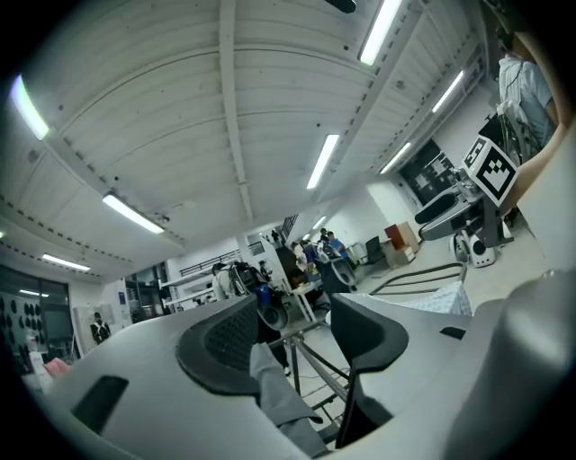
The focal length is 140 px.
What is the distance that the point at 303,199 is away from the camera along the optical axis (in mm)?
3968

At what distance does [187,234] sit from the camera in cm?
290.7

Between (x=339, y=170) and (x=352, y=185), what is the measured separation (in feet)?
3.55

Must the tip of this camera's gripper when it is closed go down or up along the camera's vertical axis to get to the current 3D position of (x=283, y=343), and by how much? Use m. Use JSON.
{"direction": "down", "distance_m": 0.414}

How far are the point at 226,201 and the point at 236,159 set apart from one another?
1.20 m

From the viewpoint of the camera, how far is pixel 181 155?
1.33 m

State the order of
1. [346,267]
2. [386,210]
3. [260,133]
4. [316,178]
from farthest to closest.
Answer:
[386,210] > [316,178] > [346,267] > [260,133]

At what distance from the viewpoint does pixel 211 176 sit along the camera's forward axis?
1884 mm

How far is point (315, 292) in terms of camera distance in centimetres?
295.7

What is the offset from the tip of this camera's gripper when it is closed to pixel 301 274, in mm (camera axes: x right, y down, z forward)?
(203, 924, 2725)

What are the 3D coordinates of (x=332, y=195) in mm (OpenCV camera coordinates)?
(1374, -1158, 4446)

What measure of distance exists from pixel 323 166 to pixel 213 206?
226.3 centimetres

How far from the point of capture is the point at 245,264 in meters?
1.46

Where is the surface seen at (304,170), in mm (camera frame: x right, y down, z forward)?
(268, -1270, 2766)

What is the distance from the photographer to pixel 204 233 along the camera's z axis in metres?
3.26

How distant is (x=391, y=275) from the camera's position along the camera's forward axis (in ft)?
8.90

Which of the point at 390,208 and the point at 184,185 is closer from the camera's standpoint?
the point at 184,185

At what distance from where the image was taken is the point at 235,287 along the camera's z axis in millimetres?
1322

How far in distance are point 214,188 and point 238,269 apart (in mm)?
1570

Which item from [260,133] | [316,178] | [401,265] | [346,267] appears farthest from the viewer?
[401,265]

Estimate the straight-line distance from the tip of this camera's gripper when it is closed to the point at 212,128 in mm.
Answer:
1944

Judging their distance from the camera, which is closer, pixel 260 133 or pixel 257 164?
pixel 260 133

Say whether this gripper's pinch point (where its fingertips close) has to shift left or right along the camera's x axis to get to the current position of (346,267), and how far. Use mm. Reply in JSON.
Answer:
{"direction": "right", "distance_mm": 851}

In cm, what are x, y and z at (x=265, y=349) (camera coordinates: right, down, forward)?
(-10.0, 44.4, 40.0)

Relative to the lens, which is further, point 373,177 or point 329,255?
point 373,177

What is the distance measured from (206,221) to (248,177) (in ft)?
5.05

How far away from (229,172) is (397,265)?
14.238ft
